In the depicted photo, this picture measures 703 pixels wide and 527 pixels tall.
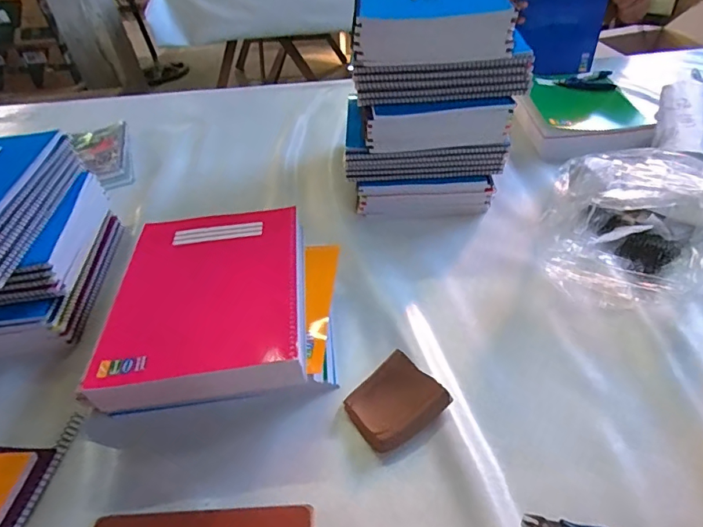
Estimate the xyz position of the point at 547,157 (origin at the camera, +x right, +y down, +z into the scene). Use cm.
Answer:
(37.0, -20.0, 84.6)

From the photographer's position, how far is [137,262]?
1.889 ft

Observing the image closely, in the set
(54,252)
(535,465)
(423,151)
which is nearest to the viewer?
(535,465)

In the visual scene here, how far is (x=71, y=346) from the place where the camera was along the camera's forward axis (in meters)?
0.63

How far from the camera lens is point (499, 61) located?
627mm

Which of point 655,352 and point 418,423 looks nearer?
point 418,423

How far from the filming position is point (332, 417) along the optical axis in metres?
0.52

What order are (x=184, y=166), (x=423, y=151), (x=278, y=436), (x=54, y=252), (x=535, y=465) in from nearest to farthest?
(x=535, y=465) < (x=278, y=436) < (x=54, y=252) < (x=423, y=151) < (x=184, y=166)

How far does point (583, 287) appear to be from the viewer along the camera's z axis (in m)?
0.59

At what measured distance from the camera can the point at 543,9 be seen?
3.426 feet

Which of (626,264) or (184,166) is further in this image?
(184,166)

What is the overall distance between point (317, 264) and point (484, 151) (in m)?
0.32

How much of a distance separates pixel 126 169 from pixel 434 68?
0.66 meters

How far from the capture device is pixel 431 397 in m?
0.49

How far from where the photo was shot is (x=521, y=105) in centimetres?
89.3

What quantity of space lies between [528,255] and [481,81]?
10.30 inches

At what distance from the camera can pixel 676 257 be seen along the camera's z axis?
61.8 centimetres

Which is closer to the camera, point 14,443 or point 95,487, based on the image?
point 95,487

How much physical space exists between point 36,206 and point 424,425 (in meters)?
0.56

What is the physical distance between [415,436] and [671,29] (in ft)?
6.63

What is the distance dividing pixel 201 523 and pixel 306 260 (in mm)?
305

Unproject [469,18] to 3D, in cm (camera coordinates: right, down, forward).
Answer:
(15.8, -32.6, 59.5)

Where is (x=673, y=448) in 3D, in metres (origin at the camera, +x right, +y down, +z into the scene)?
(0.321, 0.184, 0.452)
